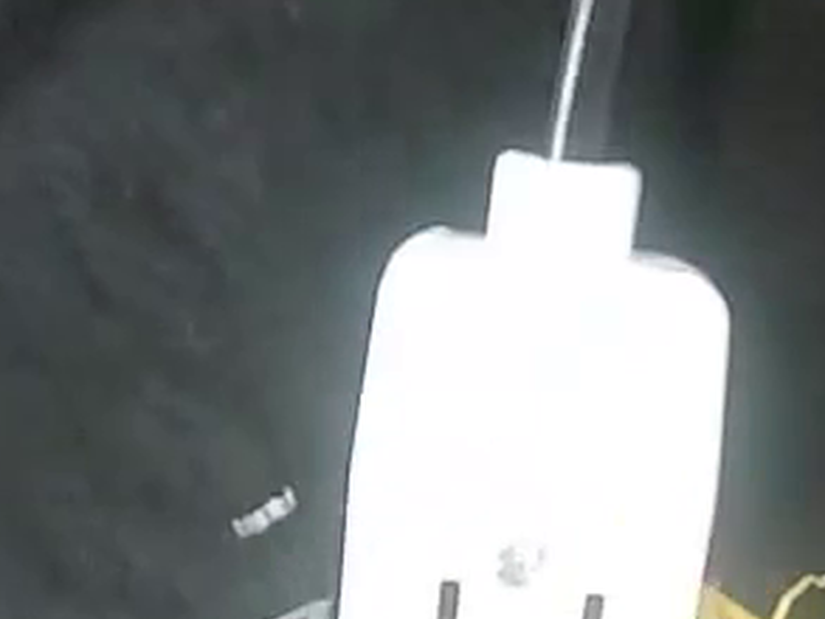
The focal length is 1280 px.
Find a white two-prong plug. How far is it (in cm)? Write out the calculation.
Position in the image: (536, 445)
Edges: (350, 470), (711, 515)
Apparent span = √((711 - 350)² + (515 - 470)²) = 364 px
Real span ≈ 3.2 cm
Depth = focal length × real span / apparent span = 1280 × 3.2 / 364 = 11.3 cm
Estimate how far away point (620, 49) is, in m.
0.110
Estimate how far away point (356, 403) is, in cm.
12.6
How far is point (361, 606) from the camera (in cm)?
11.5
